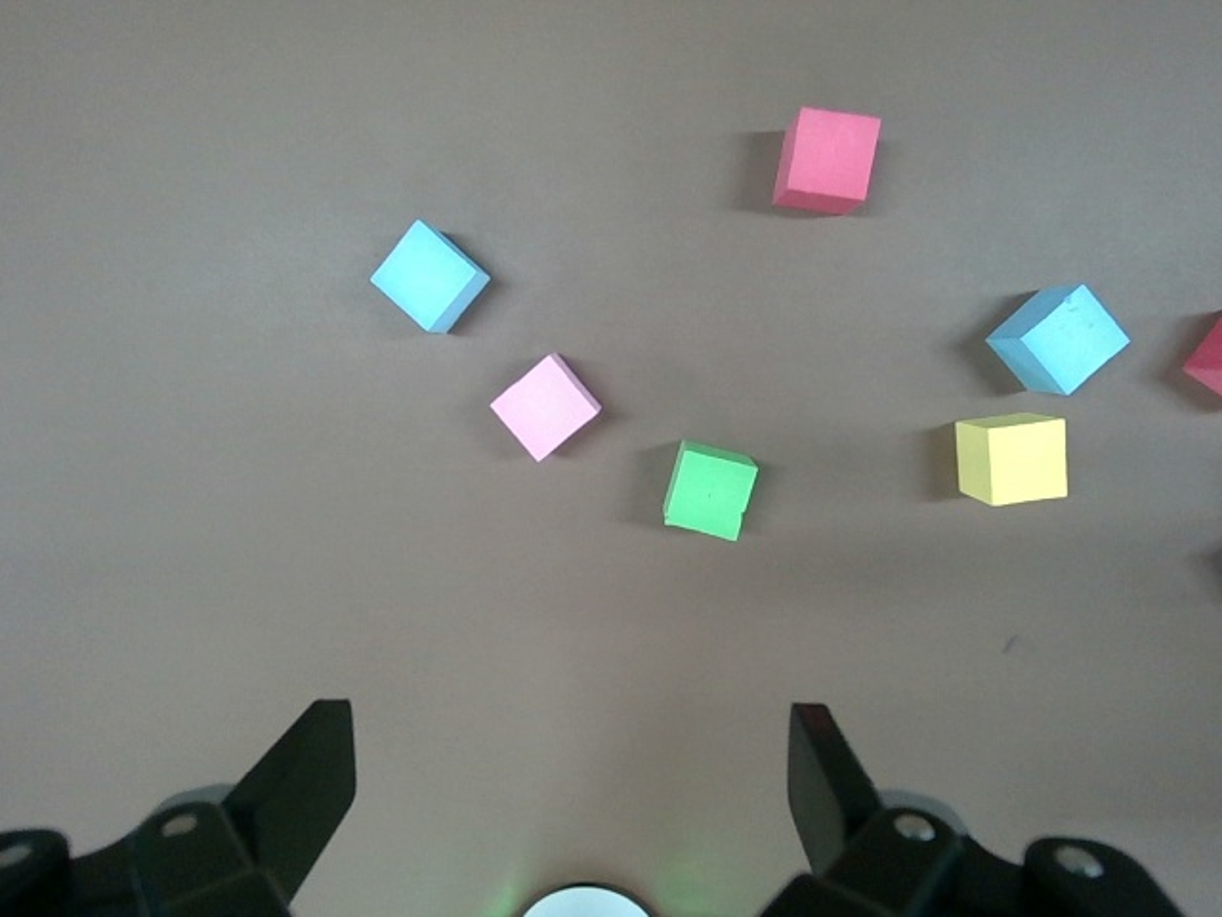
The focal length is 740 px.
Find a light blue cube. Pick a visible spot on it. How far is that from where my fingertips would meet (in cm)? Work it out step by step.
Where the fingertips would meet: at (570, 746), depth ≈ 16.4 cm
Light blue cube: at (1062, 335), depth ≈ 56.4 cm
Forward = object depth - fingertip depth = 56.4 - 16.4 = 40.0 cm
Right of the fingertips ≈ 35.2 cm
Down from the fingertips ≈ -16.3 cm
Straight-line distance = sqrt(forward^2 + right^2 + down^2) = sqrt(40.0^2 + 35.2^2 + (-16.3)^2) = 55.7 cm
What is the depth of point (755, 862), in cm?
70.5
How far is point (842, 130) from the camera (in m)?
0.541
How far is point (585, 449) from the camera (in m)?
0.644
